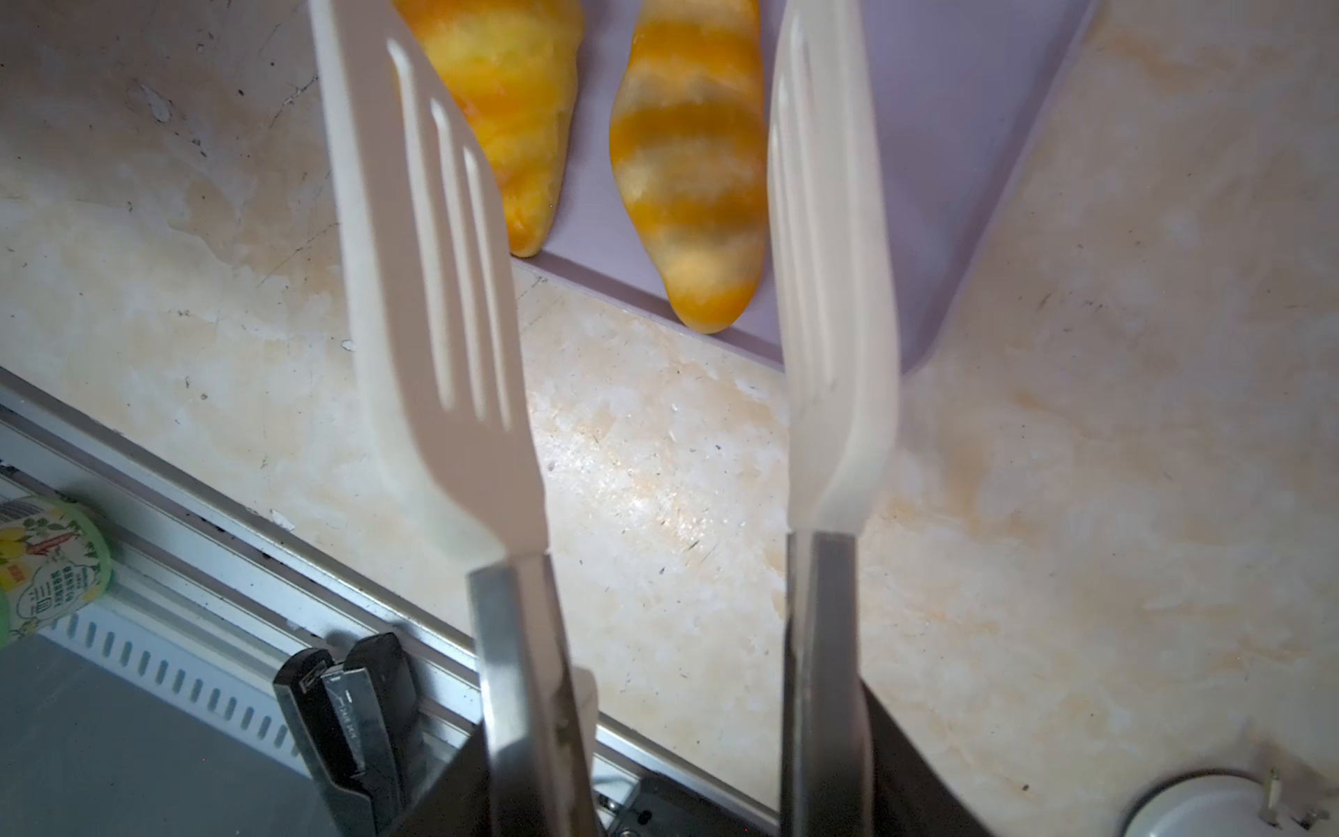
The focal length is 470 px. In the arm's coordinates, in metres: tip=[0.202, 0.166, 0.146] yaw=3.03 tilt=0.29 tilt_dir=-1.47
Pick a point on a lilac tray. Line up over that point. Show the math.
Lilac tray: pixel (964, 59)
Where the gripper would land: (691, 465)
Offset right in the image ≈ 0.106 m
Offset up in the image ≈ 0.159 m
Image right, in the arm's axes = (cos(yaw), sin(yaw)) = (cos(3.03), sin(3.03)) = (-0.994, 0.111)
Image up, in the arm's axes = (-sin(yaw), cos(yaw)) = (-0.111, -0.994)
Move = offset right × image right + offset up × image up = 0.106 × (-0.994, 0.111) + 0.159 × (-0.111, -0.994) = (-0.123, -0.146) m
New position = tip + move = (0.202, 0.166) + (-0.123, -0.146) = (0.079, 0.020) m
Distance to move = √((-0.123)² + (-0.146)²) = 0.191 m
Lined up before the move (within 0.02 m)? 0.191 ≥ 0.02, so no
